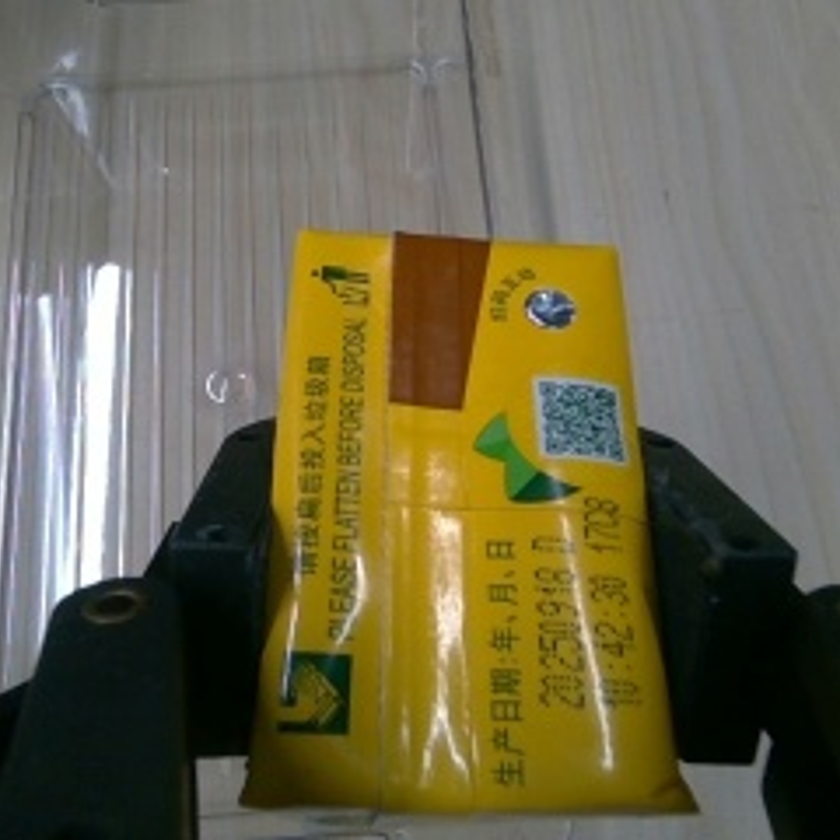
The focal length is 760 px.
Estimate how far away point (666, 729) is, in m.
0.072
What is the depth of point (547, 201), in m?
0.272
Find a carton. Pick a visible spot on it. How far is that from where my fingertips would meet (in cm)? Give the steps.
Where the fingertips would meet: at (430, 464), depth ≈ 11.2 cm
Carton: at (463, 540), depth ≈ 7.8 cm
Ahead = object depth - fingertip depth = 7.8 - 11.2 = -3.4 cm
Right of the fingertips ≈ 0.1 cm
Down from the fingertips ≈ 0.6 cm
Distance = √(ahead² + right² + down²) = √((-3.4)² + 0.1² + 0.6²) = 3.5 cm
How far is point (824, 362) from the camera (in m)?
0.255
